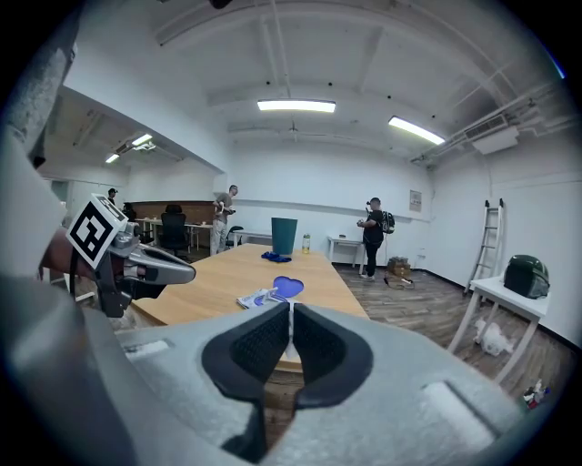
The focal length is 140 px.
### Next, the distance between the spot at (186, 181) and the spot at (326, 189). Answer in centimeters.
394.0 centimeters

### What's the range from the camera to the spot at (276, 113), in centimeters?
231.5 centimeters

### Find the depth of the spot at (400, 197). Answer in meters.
2.995 meters

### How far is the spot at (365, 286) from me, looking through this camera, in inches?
86.2 inches

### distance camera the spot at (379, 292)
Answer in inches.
76.7 inches

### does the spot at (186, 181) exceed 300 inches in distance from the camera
Nope

